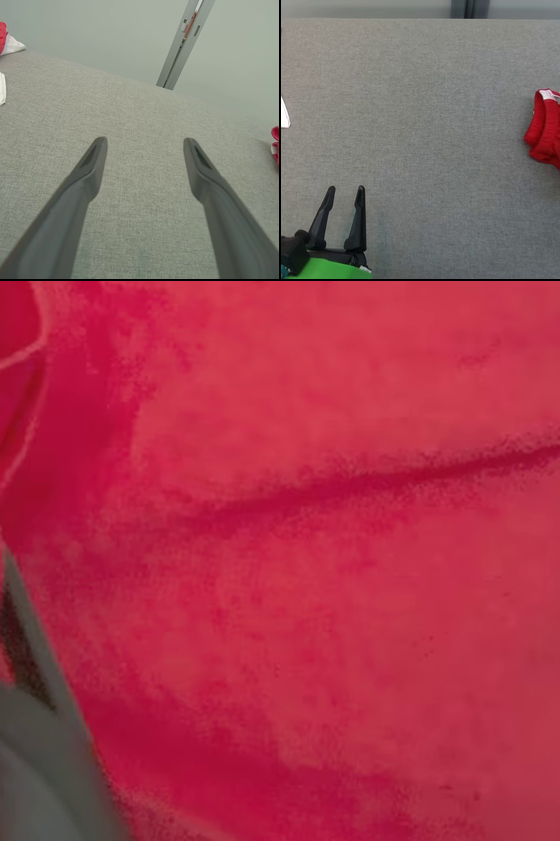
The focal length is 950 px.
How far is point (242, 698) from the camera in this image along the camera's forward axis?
155 millimetres

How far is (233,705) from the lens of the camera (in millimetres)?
154

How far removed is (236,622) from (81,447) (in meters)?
0.038

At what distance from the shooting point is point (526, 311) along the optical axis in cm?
17.9

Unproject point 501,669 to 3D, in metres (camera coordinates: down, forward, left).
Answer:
(0.016, 0.163, -0.030)

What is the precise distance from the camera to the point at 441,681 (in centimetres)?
16.1

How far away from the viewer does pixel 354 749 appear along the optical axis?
6.13 inches

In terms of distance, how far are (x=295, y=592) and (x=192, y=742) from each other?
29 millimetres

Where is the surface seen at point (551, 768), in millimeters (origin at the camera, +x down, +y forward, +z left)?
(29, 161, -36)

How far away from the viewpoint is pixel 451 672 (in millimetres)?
162

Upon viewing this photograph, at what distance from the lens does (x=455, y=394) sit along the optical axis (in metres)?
0.172

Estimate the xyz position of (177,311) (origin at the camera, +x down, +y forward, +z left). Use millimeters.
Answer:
(-44, 172, 17)

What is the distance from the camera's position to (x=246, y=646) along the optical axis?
0.516ft

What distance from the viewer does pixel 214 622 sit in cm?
15.8
